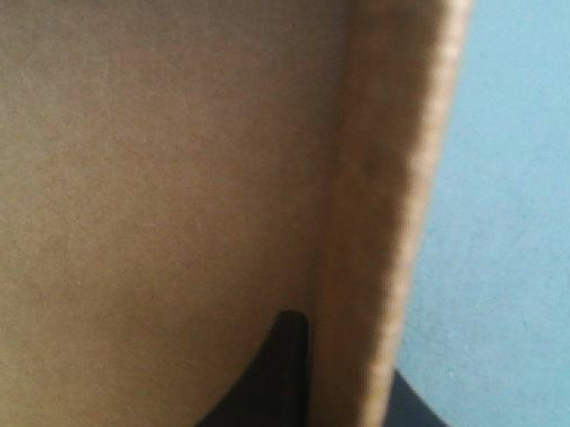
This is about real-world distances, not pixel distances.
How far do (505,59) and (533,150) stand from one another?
5.3 cm

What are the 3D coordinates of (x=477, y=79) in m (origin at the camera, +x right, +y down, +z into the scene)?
(0.106, -0.074, 0.303)

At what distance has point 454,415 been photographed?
284 mm

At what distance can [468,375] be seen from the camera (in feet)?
0.937

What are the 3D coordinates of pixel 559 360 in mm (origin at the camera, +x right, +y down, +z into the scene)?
(141, 76, 285)

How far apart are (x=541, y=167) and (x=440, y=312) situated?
0.096 metres

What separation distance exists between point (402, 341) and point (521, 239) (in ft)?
0.273

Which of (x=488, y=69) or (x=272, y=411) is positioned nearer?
(x=272, y=411)

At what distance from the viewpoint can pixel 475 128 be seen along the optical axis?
300 mm

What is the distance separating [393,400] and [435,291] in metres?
0.218

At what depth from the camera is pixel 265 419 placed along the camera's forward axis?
0.079 metres

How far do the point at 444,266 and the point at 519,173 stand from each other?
0.065m

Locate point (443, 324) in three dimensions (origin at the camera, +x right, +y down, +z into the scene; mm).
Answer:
(82, 58, 288)

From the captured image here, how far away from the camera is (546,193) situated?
0.295m

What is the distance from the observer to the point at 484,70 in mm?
304

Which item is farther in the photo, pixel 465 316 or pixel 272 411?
pixel 465 316

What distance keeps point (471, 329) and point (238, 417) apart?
0.235 meters

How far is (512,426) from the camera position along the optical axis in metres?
0.282

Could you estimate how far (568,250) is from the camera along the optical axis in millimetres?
292

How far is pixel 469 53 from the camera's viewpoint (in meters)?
0.305
